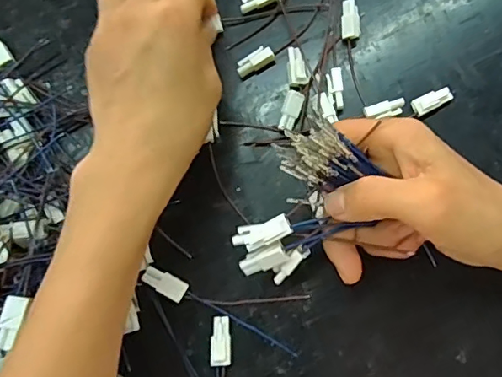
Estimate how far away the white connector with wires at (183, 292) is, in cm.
28.2
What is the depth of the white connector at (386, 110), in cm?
31.1
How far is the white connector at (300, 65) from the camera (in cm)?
31.9
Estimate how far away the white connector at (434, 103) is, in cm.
31.5
